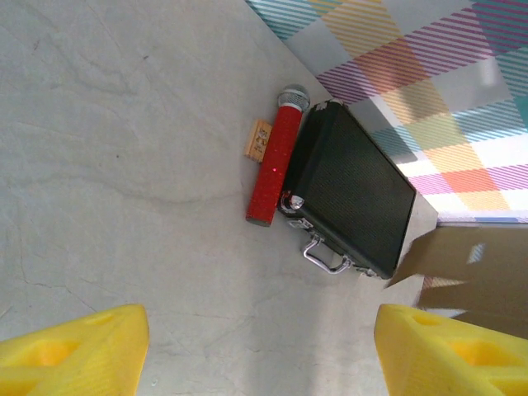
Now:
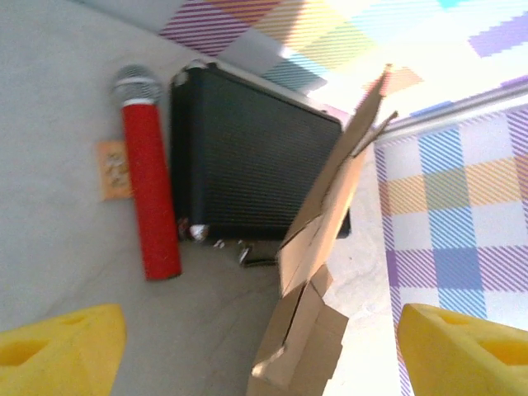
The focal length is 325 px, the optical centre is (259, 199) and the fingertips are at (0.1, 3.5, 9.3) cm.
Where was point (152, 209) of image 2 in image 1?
[271, 173]
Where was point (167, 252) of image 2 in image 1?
[268, 205]
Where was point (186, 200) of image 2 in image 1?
[295, 179]
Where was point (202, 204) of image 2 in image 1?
[305, 186]
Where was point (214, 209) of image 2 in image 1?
[310, 195]
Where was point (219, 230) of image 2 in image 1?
[307, 211]
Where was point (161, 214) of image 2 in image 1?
[274, 180]
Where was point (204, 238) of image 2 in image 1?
[296, 209]
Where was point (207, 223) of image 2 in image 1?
[304, 199]
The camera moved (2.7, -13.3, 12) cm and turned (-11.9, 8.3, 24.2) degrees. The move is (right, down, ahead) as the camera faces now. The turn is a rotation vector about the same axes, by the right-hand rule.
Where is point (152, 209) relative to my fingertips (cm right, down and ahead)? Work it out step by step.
Match in image 1: (271, 173)
Lens distortion: small
Corrected for the turn = (271, 173) rotated by (11.9, -8.3, -24.2) degrees = (198, 112)
Disparity in y = 112 - 209 = -97 px
Pixels from centre = 112 - 199 = -87 px
Depth = (focal length * move down - pixels from centre * move ahead) / disparity = (325 * (-13.3) - (-87) * 12) / (-97) = (-4322.5 - (-1044)) / (-97) = -3278.5 / (-97) = 33.8 cm
Right of the camera = (x - centre x) * depth / focal length = (152 - 259) * 33.8 / 325 = -11.1 cm
Down from the camera = (y - centre y) * depth / focal length = (209 - 199) * 33.8 / 325 = 1.0 cm
From the fingertips = (right, down, depth) - fingertips = (-11.1, 1.0, 33.8) - (0.1, 3.5, 9.3) = (-11.2, -2.5, 24.5) cm
Between the fingers? no
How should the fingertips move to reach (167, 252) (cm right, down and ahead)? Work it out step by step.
Match in image 1: (268, 205)
Lens distortion: small
Corrected for the turn = (268, 205) rotated by (11.9, -8.3, -24.2) degrees = (209, 144)
Disparity in y = 144 - 252 = -108 px
Pixels from centre = 144 - 199 = -55 px
Depth = (focal length * move down - pixels from centre * move ahead) / disparity = (325 * (-13.3) - (-55) * 12) / (-108) = (-4322.5 - (-660)) / (-108) = -3662.5 / (-108) = 33.9 cm
Right of the camera = (x - centre x) * depth / focal length = (167 - 259) * 33.9 / 325 = -9.6 cm
Down from the camera = (y - centre y) * depth / focal length = (252 - 199) * 33.9 / 325 = 5.5 cm
From the fingertips = (right, down, depth) - fingertips = (-9.6, 5.5, 33.9) - (0.1, 3.5, 9.3) = (-9.7, 2.0, 24.6) cm
Between the fingers? no
